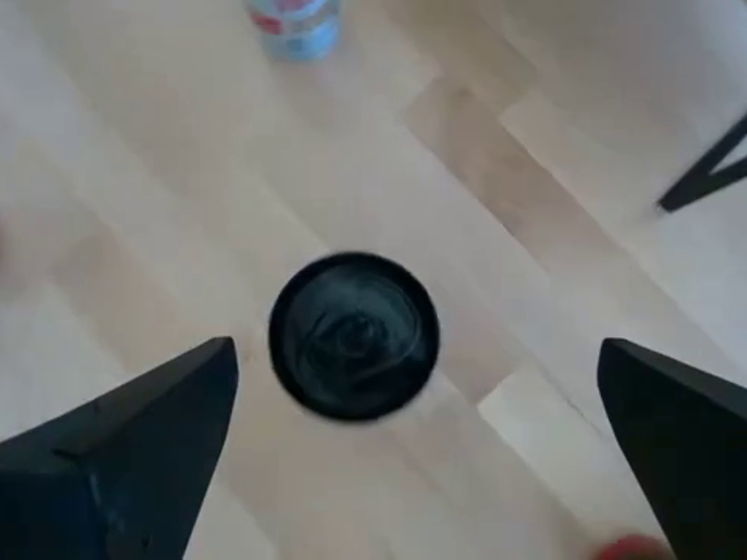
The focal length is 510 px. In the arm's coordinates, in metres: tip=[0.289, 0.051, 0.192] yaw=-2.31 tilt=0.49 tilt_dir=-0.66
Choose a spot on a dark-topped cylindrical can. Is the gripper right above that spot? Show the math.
Dark-topped cylindrical can: at (355, 333)
Going straight down, the gripper lands at: (407, 353)
Error right in the image ≈ -0.031 m
Error up in the image ≈ 0.012 m
Image right, in the arm's axes = (cos(yaw), sin(yaw)) = (cos(-2.31), sin(-2.31)) = (-0.674, -0.739)
Image up, in the arm's axes = (-sin(yaw), cos(yaw)) = (0.739, -0.674)
Move = error right · image right + error up · image up = -0.031 · (-0.674, -0.739) + 0.012 · (0.739, -0.674) = (0.030, 0.015) m
New position = tip + move = (0.289, 0.051) + (0.030, 0.015) = (0.319, 0.066) m
Distance to move = √(0.030² + 0.015²) = 0.034 m
Lined up (within 0.02 m)? 0.034 ≥ 0.02, so no
